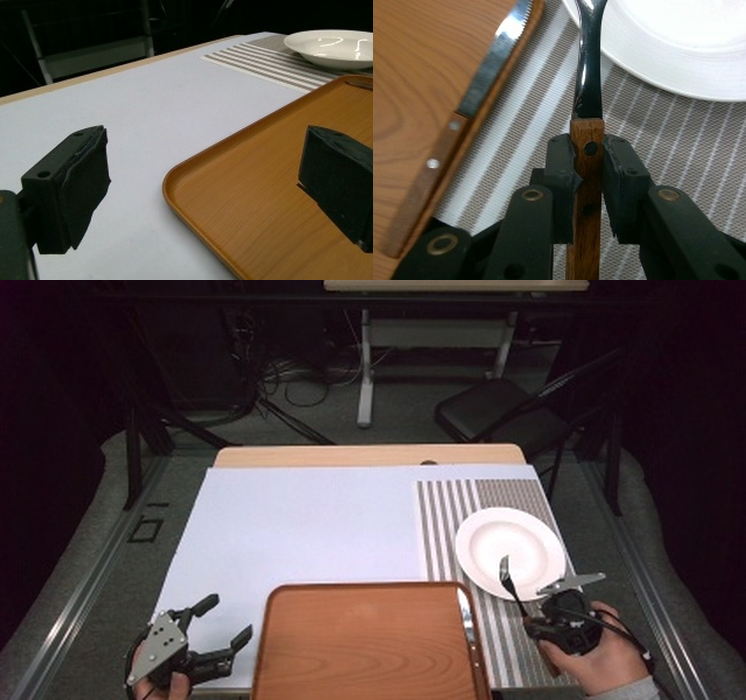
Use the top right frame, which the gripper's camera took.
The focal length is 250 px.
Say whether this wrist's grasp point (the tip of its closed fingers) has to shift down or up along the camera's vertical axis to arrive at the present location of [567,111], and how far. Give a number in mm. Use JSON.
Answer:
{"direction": "up", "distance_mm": 26}

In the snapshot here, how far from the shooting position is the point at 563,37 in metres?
0.186

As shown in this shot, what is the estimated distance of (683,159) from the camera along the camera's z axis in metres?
0.170

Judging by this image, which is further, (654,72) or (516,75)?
(516,75)

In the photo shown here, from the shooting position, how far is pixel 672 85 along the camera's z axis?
143 millimetres

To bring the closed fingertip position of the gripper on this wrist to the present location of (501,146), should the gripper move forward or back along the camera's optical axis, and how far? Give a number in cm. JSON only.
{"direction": "forward", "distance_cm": 6.3}

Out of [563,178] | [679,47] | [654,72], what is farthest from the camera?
[679,47]

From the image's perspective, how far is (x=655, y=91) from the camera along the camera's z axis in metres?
0.178

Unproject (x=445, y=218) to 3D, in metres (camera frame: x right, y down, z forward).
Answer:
(-0.075, 0.052, 0.168)

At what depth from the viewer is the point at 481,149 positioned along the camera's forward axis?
0.175 meters

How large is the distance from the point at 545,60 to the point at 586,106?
0.107 meters

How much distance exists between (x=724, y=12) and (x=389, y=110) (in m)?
0.247

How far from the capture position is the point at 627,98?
17.7 centimetres

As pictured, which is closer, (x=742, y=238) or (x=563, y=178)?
(x=563, y=178)

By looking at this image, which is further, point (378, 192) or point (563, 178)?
point (378, 192)

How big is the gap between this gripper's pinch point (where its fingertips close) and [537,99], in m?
0.080

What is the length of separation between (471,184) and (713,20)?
8.05 inches

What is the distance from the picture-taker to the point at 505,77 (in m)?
0.173

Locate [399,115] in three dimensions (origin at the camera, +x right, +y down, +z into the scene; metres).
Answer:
(-0.111, -0.018, 0.178)

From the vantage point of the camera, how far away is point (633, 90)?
17.8cm

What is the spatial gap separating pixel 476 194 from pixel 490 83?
0.247 ft

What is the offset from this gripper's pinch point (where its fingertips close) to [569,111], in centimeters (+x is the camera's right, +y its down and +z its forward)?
(-0.4, -2.6, 6.5)

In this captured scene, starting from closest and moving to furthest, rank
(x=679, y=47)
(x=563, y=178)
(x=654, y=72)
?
(x=563, y=178)
(x=654, y=72)
(x=679, y=47)

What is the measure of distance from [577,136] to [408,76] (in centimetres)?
15.4

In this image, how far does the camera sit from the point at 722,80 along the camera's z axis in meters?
0.145

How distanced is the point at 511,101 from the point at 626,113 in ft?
0.267

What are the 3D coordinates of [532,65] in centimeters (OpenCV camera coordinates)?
(-2.0, -5.4, 18.3)
